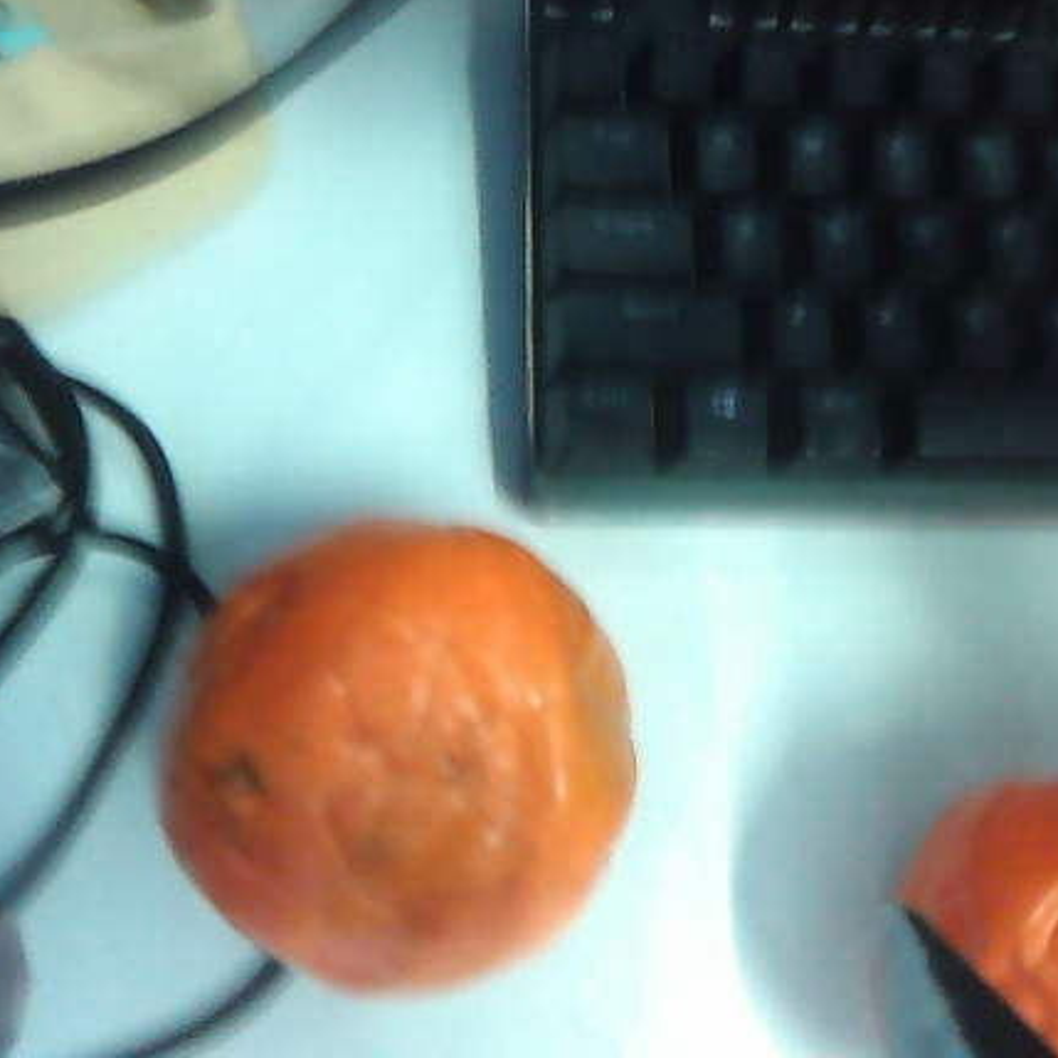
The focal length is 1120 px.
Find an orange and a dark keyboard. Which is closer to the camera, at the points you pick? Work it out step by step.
Orange: at (400, 768), depth ≈ 16.1 cm
Dark keyboard: at (916, 208), depth ≈ 24.3 cm
Comparison: 16.1 < 24.3
Closer to the camera: orange
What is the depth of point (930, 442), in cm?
23.2
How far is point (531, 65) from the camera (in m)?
0.244
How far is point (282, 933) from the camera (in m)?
0.168
